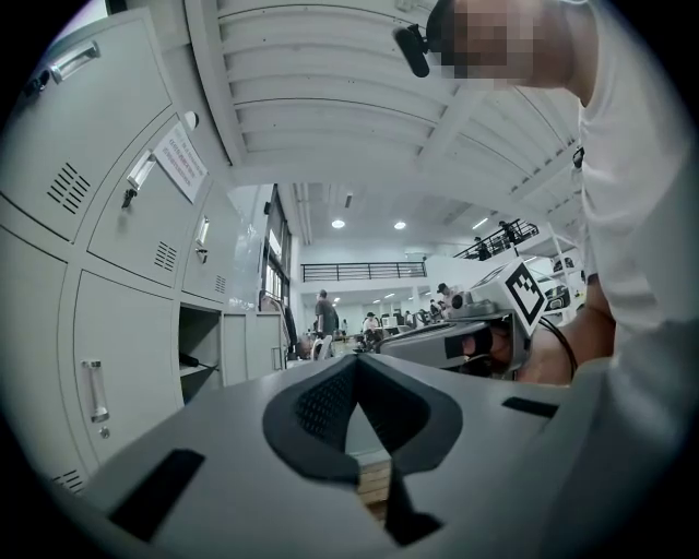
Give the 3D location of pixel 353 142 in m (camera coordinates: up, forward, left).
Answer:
(1.324, 1.389, -0.023)

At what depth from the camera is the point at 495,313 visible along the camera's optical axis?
12.7 cm

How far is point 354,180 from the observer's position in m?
1.53

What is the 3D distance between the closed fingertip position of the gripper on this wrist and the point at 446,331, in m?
0.08

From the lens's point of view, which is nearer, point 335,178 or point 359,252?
point 335,178

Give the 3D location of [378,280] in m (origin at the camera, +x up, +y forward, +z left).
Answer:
(-0.193, 5.806, -0.978)

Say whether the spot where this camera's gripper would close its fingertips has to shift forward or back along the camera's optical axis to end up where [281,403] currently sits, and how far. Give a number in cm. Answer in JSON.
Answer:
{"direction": "back", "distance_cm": 6.1}

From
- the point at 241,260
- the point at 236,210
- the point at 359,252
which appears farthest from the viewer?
the point at 359,252

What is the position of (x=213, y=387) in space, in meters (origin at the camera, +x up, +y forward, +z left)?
(-0.488, 0.506, 0.594)

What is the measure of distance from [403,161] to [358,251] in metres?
4.60

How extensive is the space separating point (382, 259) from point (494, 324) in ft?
19.98

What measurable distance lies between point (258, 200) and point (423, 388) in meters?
2.71

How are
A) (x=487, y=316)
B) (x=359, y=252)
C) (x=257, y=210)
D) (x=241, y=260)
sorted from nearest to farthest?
(x=487, y=316), (x=241, y=260), (x=257, y=210), (x=359, y=252)

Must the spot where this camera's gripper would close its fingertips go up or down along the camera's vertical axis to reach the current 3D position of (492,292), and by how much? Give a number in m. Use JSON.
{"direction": "up", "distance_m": 0.036}

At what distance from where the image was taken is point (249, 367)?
1.832 feet

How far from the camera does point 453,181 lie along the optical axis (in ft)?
5.47

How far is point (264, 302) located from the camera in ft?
7.30

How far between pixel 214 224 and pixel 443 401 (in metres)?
0.78

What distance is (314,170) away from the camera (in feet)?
4.62

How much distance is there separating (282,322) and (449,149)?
2235 millimetres

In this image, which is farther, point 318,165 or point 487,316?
point 318,165

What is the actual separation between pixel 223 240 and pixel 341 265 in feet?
17.52

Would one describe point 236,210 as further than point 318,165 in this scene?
No

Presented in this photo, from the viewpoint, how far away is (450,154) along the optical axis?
57.03 inches

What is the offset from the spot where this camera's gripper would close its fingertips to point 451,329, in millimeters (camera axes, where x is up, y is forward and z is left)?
(2, 27, -87)

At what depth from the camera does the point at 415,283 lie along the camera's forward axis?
5778 millimetres

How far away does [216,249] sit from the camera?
21.60 inches
